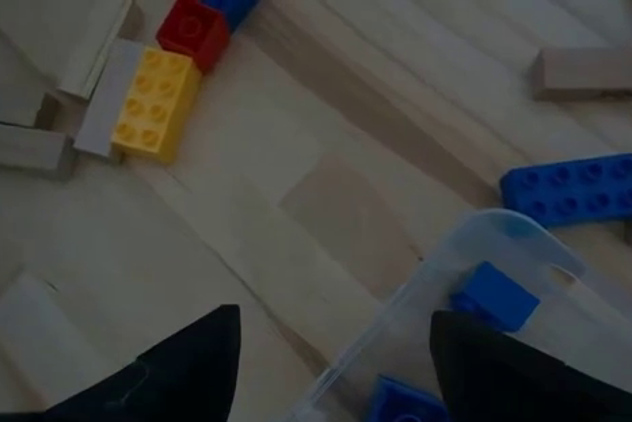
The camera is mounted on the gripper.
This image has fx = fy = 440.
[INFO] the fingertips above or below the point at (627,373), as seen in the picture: Above.
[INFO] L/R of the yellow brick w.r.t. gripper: Left.
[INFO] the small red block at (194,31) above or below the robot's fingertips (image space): Above.
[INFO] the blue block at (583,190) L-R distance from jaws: Right: 13.8 cm.
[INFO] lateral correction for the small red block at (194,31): Left: 7.4 cm.
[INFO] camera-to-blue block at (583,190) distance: 22.8 cm.
